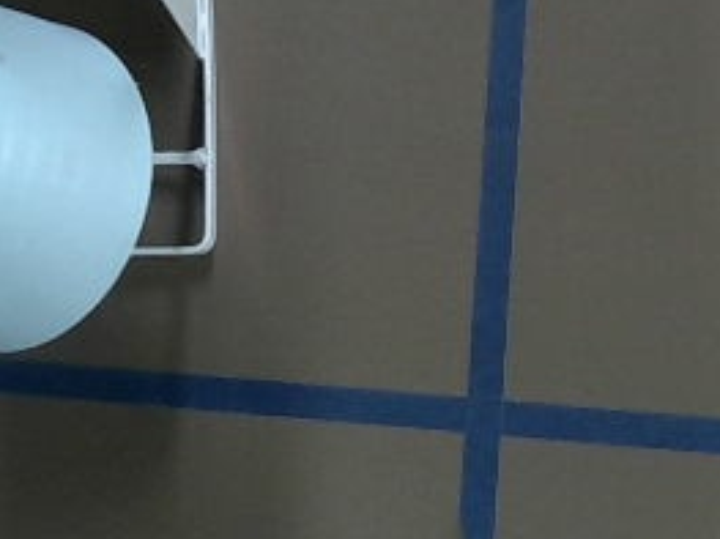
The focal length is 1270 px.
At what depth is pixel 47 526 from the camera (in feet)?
1.190

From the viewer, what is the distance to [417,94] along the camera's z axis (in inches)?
14.38

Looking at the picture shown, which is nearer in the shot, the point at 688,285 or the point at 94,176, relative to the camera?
the point at 94,176

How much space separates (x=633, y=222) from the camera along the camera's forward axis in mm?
364

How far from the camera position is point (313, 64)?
36.5cm

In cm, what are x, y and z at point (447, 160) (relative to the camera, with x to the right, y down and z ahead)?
(2.5, -3.2, 36.5)

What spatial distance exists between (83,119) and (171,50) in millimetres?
124

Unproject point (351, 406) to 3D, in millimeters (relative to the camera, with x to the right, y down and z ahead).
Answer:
(-3, 38, 363)

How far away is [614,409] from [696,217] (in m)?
0.058

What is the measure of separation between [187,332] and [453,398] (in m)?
0.077

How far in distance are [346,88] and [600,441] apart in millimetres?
122

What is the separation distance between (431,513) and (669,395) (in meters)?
0.074

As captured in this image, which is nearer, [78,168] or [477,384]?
[78,168]

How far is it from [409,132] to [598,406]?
92 millimetres

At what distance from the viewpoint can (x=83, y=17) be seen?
0.365 metres

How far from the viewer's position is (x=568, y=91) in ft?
1.198

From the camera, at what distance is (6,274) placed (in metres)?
0.241

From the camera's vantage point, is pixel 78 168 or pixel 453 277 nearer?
pixel 78 168

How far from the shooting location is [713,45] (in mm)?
365

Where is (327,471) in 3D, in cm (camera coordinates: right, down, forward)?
(-1.0, 5.6, 36.3)

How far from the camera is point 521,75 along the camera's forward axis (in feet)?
1.198
